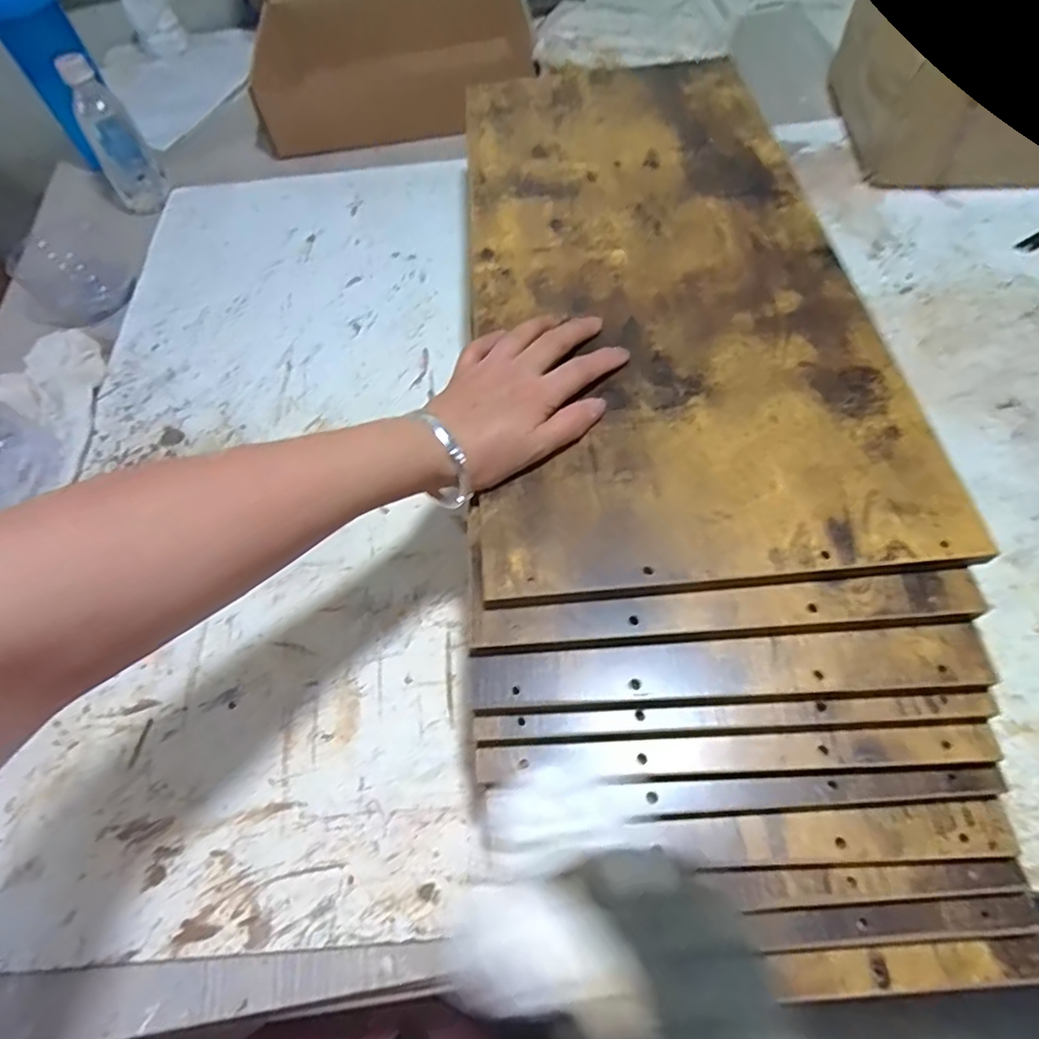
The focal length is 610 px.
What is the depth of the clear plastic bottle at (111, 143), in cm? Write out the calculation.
Edge pixels: (62, 54), (157, 212)
Physical span ≈ 20.8 cm
Span in the image = √((157 - 62)² + (212 - 54)²) = 184 px
Distance from the camera = focal length · physical span / span in the image = 610 · 20.8 / 184 = 69.0 cm
